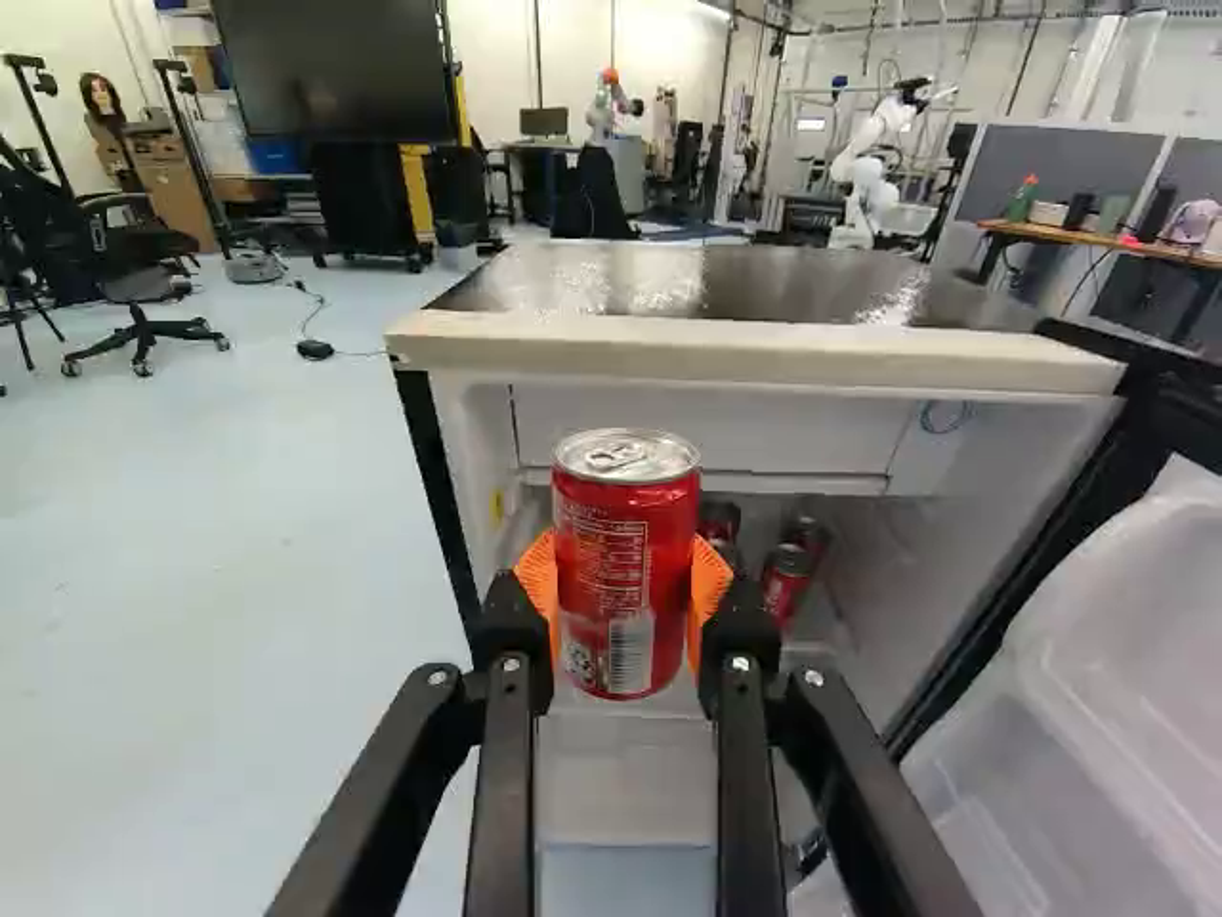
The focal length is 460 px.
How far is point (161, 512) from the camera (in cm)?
129.5
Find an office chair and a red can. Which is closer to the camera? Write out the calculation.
Office chair: at (132, 287), depth ~ 194.7 cm
Red can: at (627, 564), depth ~ 15.9 cm
Depths: 15.9 < 194.7
Closer to the camera: red can
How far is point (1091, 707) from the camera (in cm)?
26.0
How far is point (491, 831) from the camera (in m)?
0.087
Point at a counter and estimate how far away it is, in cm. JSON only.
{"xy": [1100, 241], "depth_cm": 203.5}
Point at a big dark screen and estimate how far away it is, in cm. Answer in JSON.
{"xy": [337, 71], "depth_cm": 296.4}
